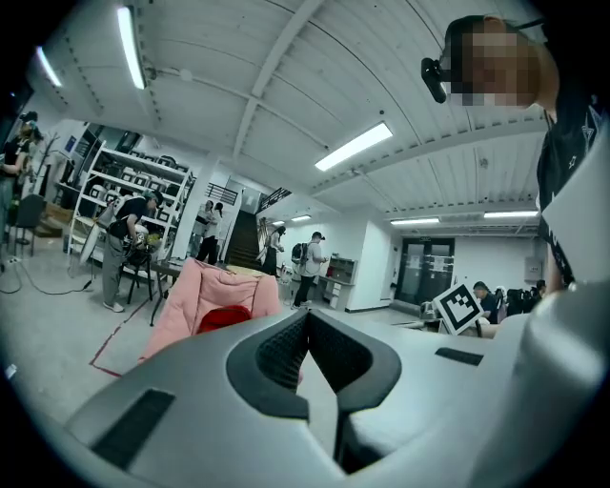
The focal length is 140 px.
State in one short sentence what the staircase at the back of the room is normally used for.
It is used for walking up or down between floors.
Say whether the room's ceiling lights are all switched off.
No, the ceiling lights are on.
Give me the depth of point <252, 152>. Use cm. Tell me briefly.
Point <252, 152> appears at a camera distance of 277 cm.
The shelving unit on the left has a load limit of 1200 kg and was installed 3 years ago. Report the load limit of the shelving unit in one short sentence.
The shelving unit's load limit is 1200 kg.
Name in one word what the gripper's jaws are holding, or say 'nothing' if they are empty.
Nothing
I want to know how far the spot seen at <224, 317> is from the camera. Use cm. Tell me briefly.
The spot seen at <224, 317> sits 68 cm from the camera.
